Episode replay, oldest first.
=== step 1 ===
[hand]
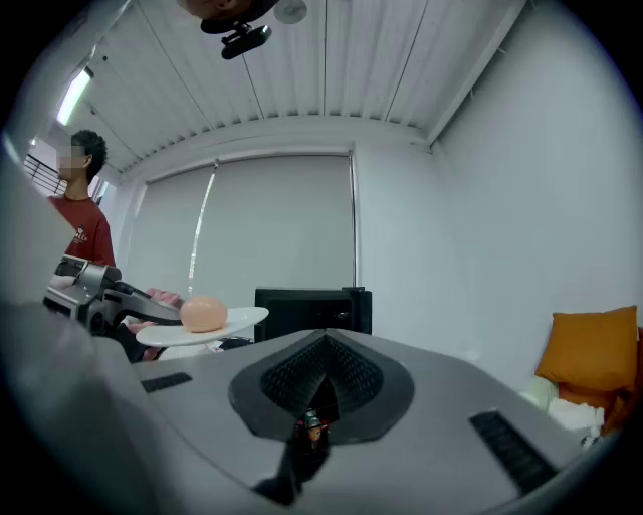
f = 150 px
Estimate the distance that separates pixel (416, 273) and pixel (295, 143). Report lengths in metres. 1.80
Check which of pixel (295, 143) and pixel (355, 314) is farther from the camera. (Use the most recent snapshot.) pixel (295, 143)
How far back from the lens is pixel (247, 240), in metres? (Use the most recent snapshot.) 1.38
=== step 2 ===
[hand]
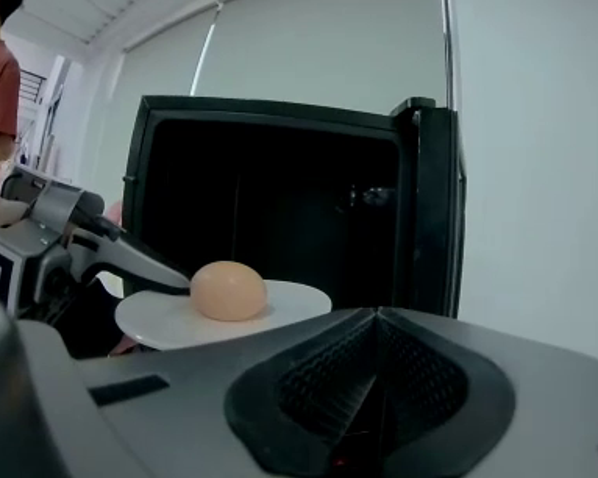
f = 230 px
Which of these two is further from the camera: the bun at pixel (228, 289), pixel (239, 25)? pixel (239, 25)
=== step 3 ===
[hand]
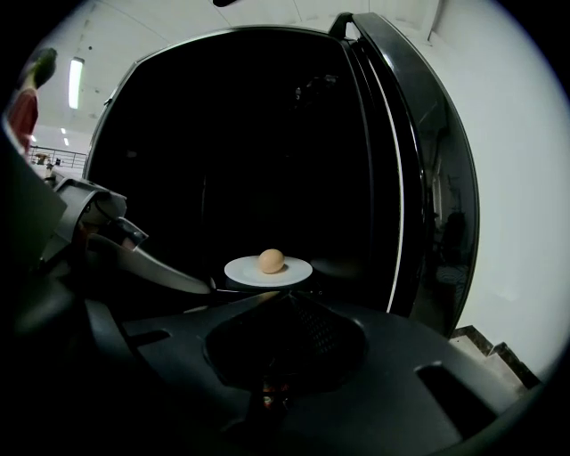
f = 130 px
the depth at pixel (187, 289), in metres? 0.08
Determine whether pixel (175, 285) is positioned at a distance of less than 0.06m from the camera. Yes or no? no
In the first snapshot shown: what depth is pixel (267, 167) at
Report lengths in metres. 1.52
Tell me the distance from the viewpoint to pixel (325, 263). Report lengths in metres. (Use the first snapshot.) 1.36
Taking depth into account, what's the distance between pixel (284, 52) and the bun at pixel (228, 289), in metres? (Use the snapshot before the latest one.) 1.47
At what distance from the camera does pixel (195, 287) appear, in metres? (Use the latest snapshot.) 0.08
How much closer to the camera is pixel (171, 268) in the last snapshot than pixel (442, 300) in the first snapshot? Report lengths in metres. 1.05
